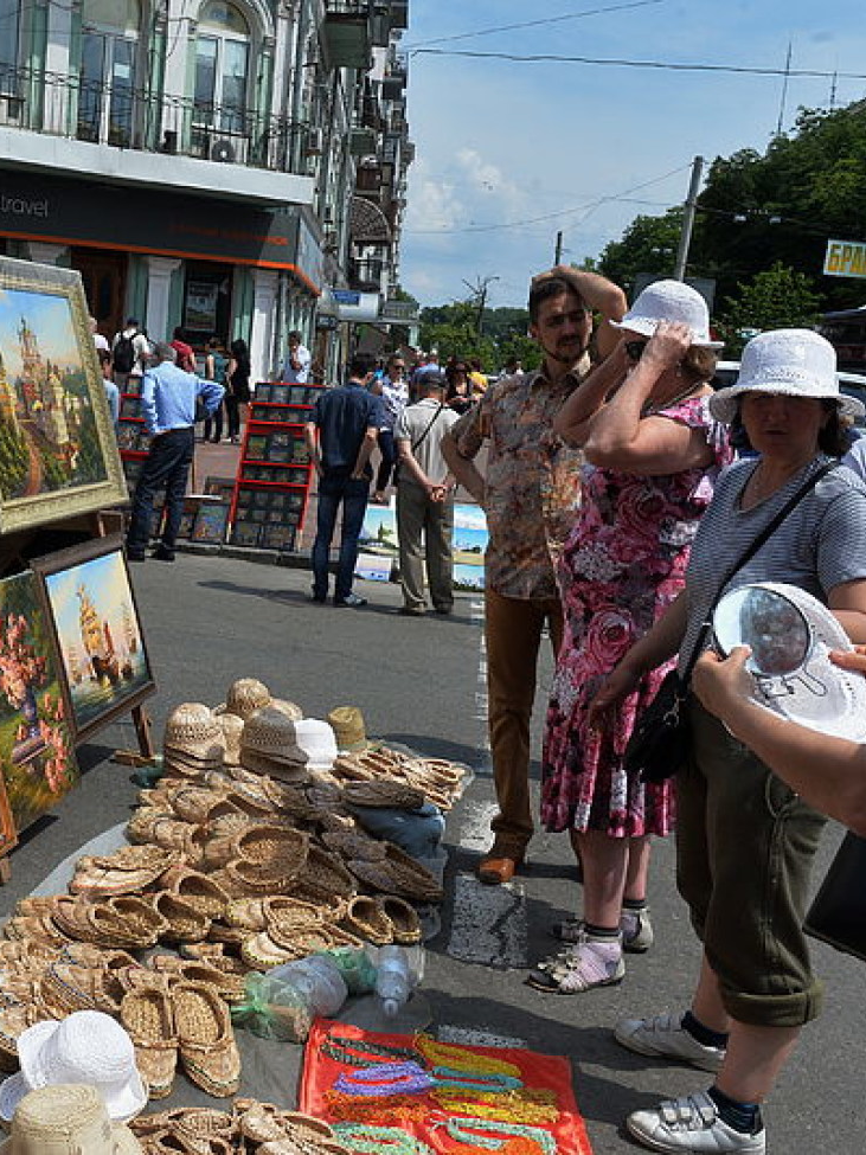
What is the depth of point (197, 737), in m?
5.219
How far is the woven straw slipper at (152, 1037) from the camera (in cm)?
319.9
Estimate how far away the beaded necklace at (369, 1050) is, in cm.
334.4
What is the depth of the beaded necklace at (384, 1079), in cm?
321.3
